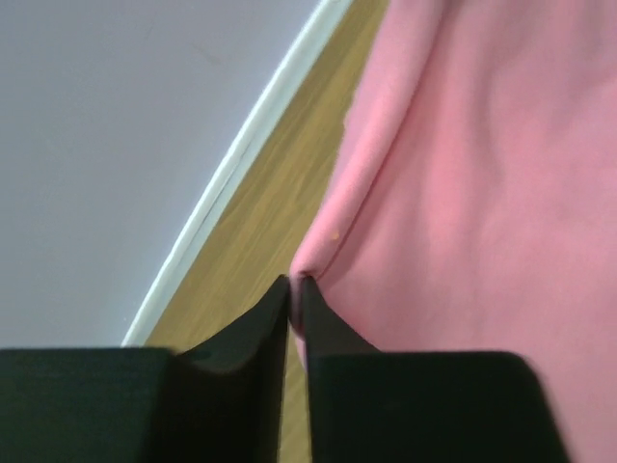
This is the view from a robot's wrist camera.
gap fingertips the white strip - 0.25m
